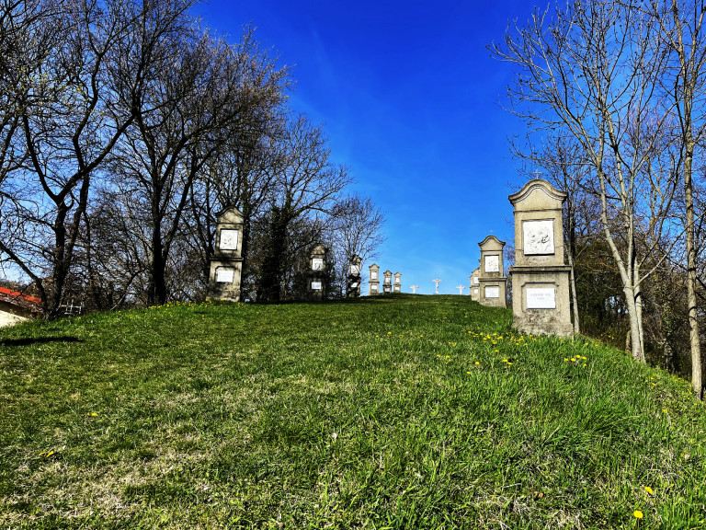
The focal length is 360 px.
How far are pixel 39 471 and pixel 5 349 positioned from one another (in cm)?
535

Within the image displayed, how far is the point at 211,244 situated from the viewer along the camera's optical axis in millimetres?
18406

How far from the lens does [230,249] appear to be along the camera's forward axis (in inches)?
582

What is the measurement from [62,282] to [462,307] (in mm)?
16259

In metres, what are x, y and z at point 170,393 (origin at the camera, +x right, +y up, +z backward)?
(-2.41, -1.69, -4.74)

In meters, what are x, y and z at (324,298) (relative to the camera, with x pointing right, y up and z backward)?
(-1.58, -1.89, -20.27)

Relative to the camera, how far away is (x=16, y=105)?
761 centimetres

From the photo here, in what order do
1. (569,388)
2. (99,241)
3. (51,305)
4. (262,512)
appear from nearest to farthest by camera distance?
(262,512) < (569,388) < (51,305) < (99,241)

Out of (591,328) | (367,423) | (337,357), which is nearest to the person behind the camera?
(367,423)

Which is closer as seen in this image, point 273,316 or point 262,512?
point 262,512

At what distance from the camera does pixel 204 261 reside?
63.6ft

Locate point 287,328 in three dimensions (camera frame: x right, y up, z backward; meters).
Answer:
(-1.76, -1.68, -9.60)

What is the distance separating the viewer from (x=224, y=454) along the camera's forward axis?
308 centimetres

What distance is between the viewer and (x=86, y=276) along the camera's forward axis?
13.5m

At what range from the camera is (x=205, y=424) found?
3689mm

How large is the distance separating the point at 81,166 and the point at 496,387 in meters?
14.9

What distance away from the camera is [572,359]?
19.5 ft

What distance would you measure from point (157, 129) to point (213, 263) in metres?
6.69

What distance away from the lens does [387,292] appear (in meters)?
38.1

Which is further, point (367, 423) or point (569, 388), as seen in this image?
point (569, 388)

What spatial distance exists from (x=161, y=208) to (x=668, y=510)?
16.1 m

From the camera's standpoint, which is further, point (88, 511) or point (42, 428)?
point (42, 428)

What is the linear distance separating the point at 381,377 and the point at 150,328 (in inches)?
266
